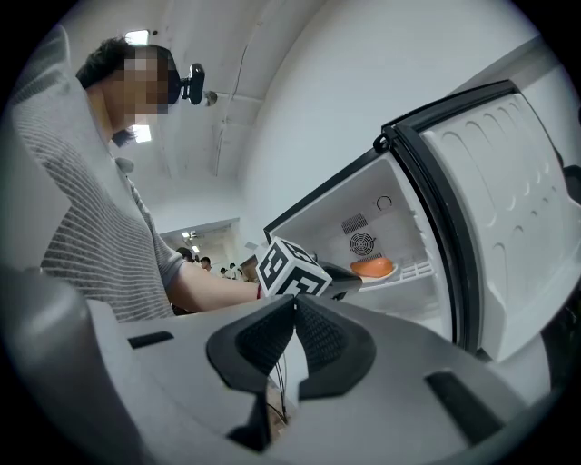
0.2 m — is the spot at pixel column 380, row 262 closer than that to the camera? No.
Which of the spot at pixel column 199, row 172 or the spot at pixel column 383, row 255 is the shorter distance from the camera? spot at pixel column 383, row 255
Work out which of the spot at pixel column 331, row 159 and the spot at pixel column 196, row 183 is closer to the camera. spot at pixel column 331, row 159
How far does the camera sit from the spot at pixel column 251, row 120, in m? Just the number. 1.76
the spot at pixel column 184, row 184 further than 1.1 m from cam Yes.
